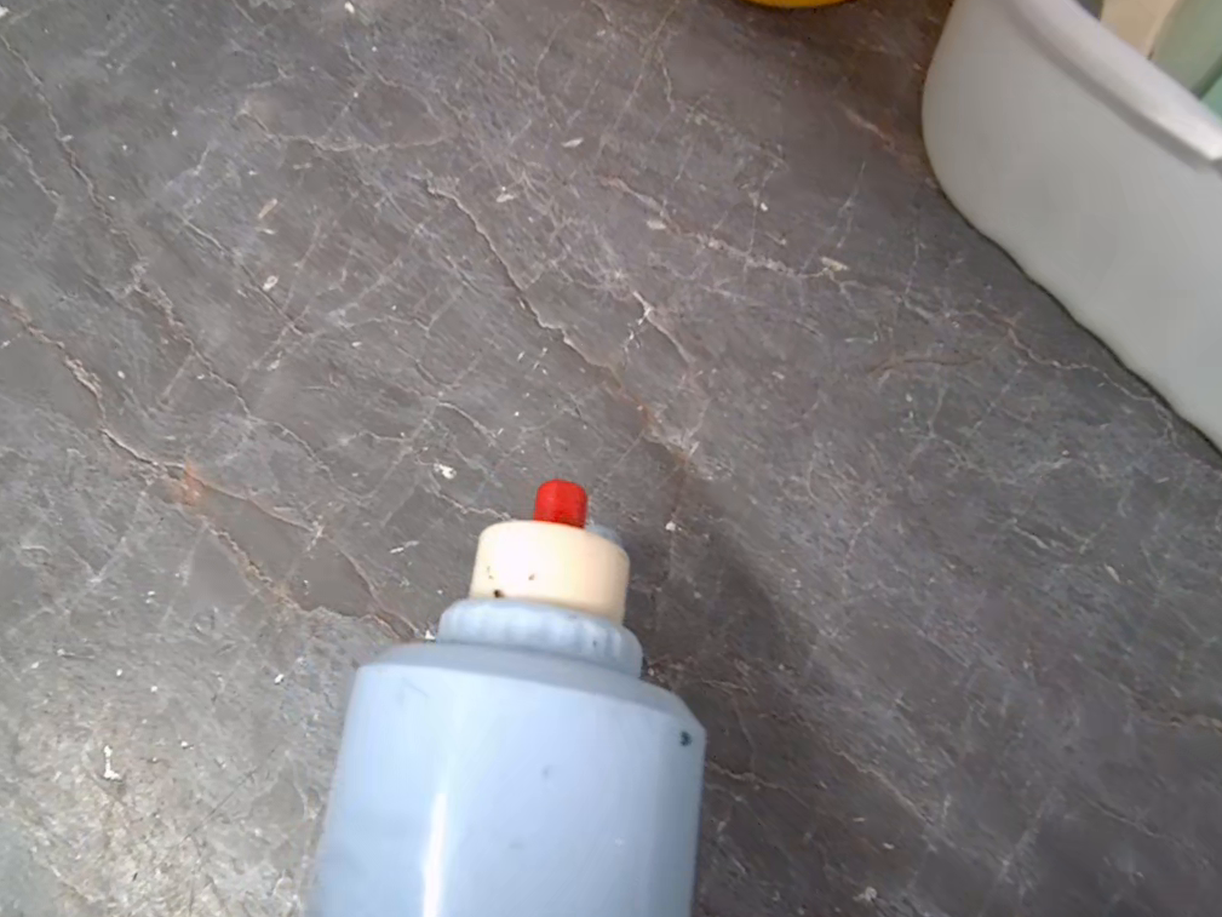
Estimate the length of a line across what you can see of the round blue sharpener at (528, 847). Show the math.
Actual size ≈ 5.3 cm
Opposite edges: (322, 823), (696, 867)
Size in pixels = √((696 - 322)² + (867 - 823)²) = 377 px
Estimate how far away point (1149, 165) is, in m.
0.16
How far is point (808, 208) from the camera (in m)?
0.22
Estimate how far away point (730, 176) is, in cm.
22.3
